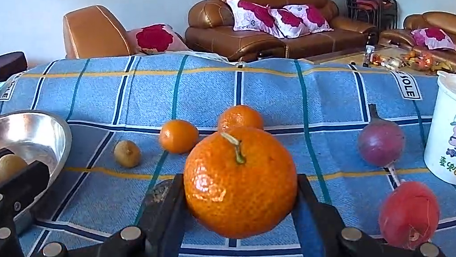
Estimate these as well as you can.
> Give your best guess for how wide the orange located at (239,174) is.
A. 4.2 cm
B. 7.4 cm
A
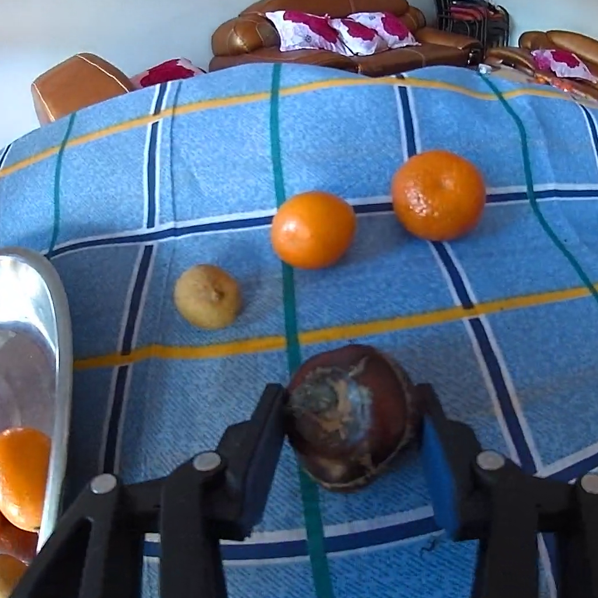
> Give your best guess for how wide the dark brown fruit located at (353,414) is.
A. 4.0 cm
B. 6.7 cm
A
